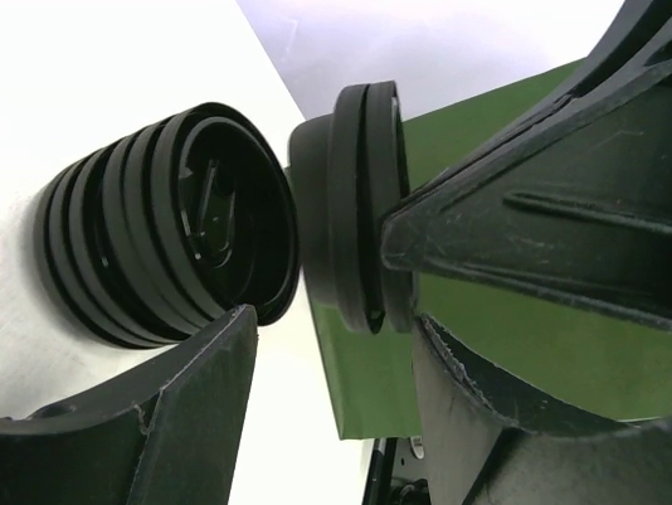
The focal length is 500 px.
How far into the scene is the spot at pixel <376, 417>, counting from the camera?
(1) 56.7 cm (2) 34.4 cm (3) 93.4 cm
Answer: 2
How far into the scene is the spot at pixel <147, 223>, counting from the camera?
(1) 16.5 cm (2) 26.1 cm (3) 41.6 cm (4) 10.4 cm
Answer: 1
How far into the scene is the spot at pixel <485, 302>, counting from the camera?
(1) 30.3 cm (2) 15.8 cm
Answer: 1
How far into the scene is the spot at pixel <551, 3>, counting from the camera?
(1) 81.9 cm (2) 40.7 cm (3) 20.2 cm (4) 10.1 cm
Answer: 2
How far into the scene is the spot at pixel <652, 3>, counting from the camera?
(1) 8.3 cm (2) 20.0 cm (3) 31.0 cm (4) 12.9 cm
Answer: 4
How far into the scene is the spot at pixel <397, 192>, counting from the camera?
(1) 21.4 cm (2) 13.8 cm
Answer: 2
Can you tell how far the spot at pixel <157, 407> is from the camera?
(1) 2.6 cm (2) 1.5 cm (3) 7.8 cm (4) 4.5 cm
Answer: 3
